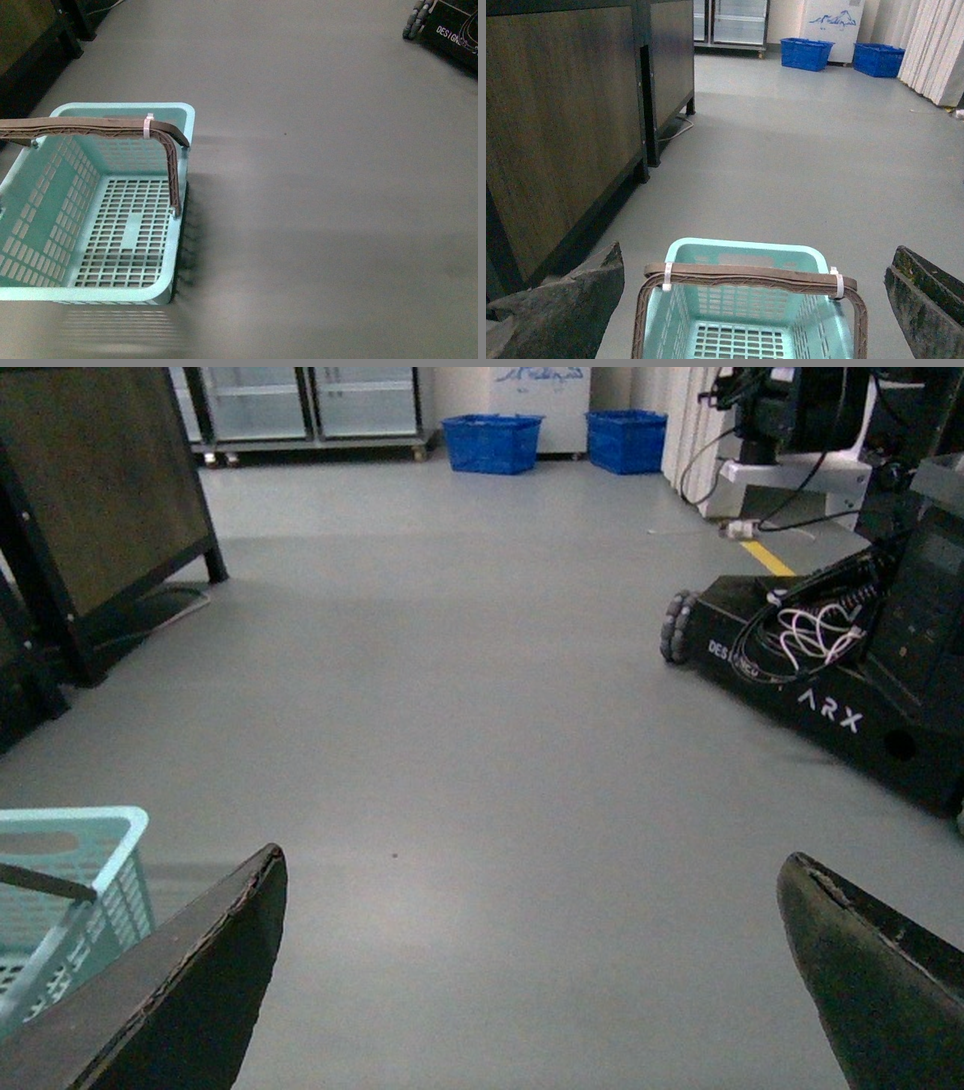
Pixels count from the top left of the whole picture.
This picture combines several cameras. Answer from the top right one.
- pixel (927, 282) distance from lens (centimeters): 8
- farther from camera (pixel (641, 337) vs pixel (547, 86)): pixel (547, 86)
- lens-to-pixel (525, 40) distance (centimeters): 55
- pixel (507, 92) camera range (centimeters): 52
